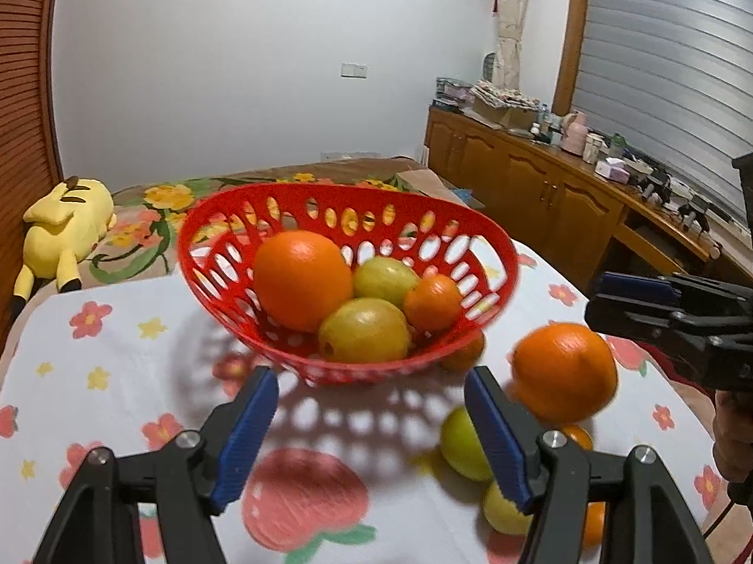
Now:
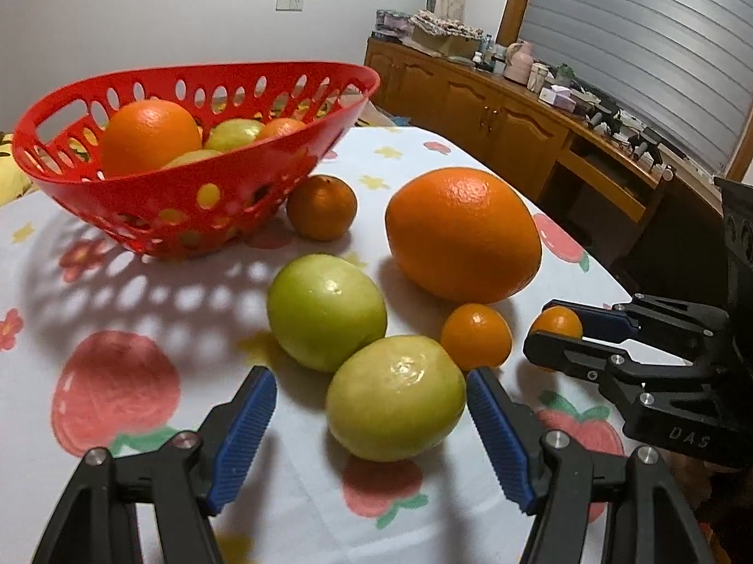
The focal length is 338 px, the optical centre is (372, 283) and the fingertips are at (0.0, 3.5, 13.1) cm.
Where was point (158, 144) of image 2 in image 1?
[316, 283]
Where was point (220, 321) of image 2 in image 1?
[392, 442]
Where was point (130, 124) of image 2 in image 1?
[286, 259]
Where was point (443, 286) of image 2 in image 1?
[552, 414]
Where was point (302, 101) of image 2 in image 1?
[431, 235]
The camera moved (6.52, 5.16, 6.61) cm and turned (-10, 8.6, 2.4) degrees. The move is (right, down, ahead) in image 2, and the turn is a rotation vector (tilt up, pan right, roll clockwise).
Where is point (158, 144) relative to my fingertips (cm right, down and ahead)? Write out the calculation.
Match in image 1: (316, 283)
Lens distortion: too large to triangulate
Estimated depth ≈ 17.5 cm
Right of the camera ≈ -14.0 cm
Down from the camera ≈ -9.1 cm
Offset = (right, down, depth) - fingertips = (-14.0, -9.1, 17.5) - (0.0, 3.5, 13.1) = (-14.0, -12.6, 4.4) cm
Between the fingers? no
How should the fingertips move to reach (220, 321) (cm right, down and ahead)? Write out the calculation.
Match in image 1: (392, 442)
Lens distortion: too large to triangulate
Estimated depth ≈ 16.8 cm
Right of the camera ≈ -8.2 cm
Down from the camera ≈ 2.0 cm
Offset = (right, down, depth) - fingertips = (-8.2, 2.0, 16.8) - (0.0, 3.5, 13.1) = (-8.2, -1.5, 3.7) cm
Between the fingers? no
